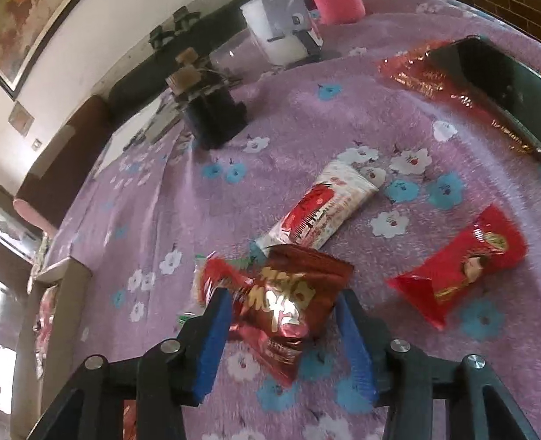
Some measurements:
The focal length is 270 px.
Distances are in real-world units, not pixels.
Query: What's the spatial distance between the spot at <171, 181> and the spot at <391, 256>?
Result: I get 9.4 in.
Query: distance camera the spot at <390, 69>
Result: Roughly 7.8 in.
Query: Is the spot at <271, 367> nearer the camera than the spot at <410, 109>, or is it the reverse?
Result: The nearer one is the spot at <271, 367>.
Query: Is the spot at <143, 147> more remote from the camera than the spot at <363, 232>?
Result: yes
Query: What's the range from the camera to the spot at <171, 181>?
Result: 11.1 in, roughly.
